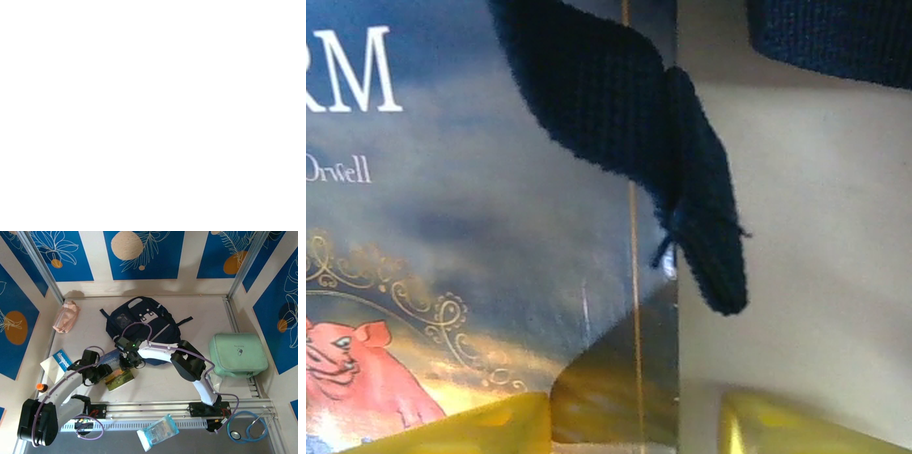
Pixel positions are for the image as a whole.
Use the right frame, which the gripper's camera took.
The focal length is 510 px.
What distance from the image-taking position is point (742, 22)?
0.074 meters

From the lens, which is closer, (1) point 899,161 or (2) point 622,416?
(1) point 899,161

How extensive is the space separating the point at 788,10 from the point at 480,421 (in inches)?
2.93

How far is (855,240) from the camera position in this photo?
0.255 ft

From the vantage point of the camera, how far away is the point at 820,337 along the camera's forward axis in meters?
0.084

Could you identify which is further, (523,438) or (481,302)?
(481,302)

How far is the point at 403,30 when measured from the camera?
8.3 centimetres

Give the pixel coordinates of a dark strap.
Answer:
[607, 91]

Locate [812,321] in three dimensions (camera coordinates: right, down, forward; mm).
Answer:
(34, 16, 83)

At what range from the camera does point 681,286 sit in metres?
0.089

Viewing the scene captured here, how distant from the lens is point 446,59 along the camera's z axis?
0.083m

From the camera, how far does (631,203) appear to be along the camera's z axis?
0.274ft

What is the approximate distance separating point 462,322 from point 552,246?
0.026 metres

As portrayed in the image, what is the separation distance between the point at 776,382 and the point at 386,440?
2.48 inches

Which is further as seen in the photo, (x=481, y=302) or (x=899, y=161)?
(x=481, y=302)

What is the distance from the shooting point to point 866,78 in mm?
68

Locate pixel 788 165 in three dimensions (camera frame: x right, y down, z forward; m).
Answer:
(0.028, -0.009, 0.078)
